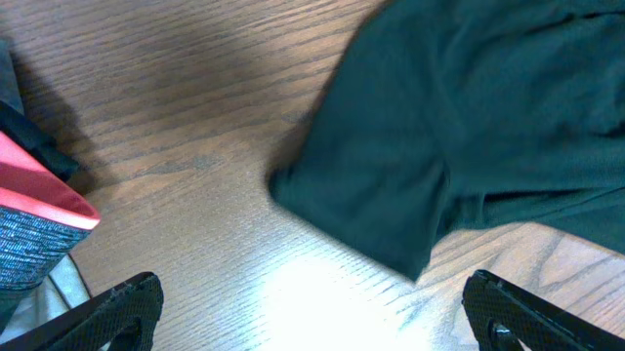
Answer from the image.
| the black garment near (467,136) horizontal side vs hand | right |
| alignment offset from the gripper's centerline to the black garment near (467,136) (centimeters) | 14.0 to the right, 2.2 down |
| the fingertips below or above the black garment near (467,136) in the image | below |
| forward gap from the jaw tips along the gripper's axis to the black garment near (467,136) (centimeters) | 20.4 |
